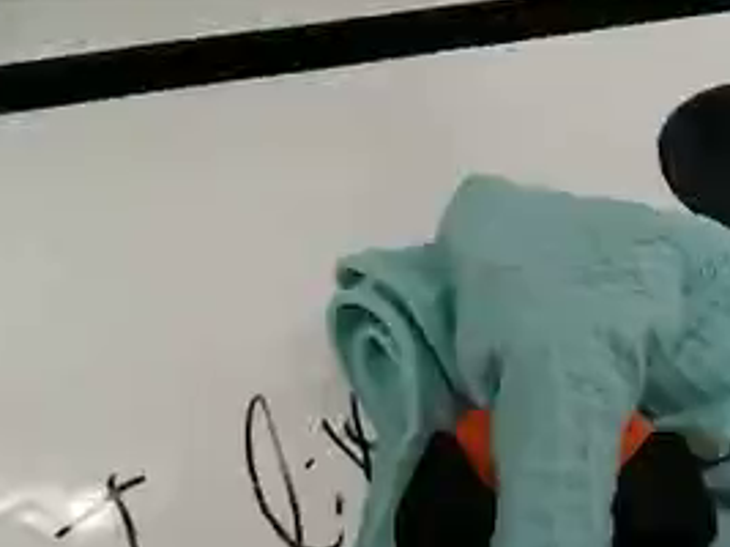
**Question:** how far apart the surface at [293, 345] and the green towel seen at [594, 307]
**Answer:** My estimate is 0.125 m.

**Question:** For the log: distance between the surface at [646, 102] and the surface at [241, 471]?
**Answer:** I'd say 0.216 m.

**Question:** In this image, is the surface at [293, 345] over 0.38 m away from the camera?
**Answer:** no

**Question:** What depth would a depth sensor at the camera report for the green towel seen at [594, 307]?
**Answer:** Estimated at 0.140 m.

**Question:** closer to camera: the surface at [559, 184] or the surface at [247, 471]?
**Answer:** Going with the surface at [247, 471].

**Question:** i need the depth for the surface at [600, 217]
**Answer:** Looks like 0.160 m.

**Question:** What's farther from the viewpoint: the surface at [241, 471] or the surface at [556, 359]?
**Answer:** The surface at [241, 471] lies farther out.

